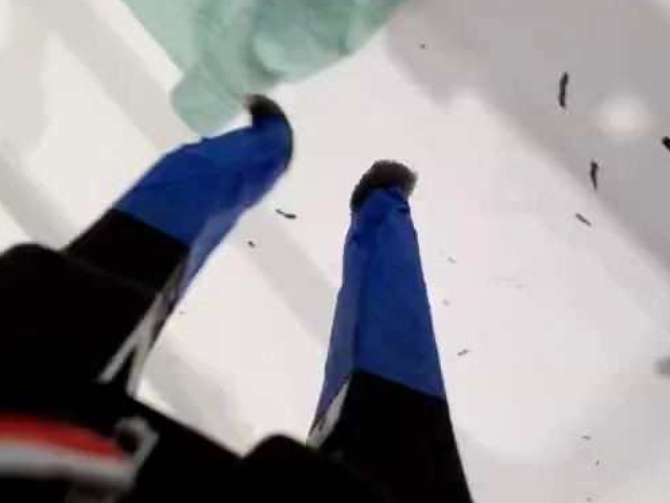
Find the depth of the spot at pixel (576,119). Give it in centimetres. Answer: 21.0 cm.
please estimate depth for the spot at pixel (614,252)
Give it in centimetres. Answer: 22.2 cm.
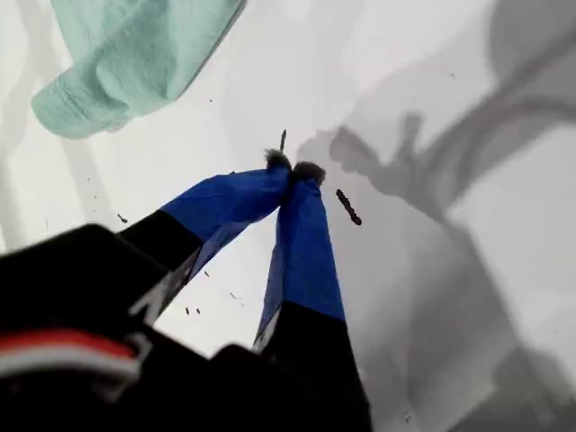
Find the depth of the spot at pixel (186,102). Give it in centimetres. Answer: 22.0 cm.
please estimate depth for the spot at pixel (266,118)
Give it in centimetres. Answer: 18.9 cm.
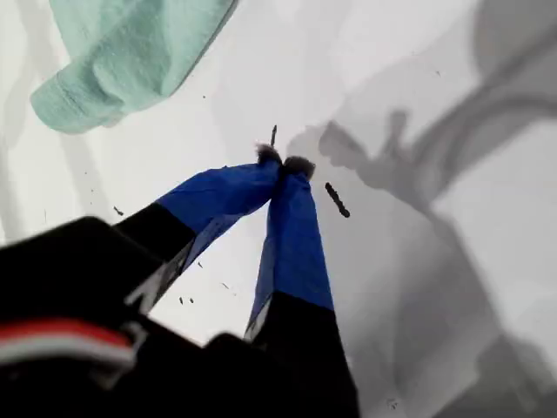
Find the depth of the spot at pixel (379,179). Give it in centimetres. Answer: 15.9 cm.
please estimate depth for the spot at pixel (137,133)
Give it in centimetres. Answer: 24.9 cm.
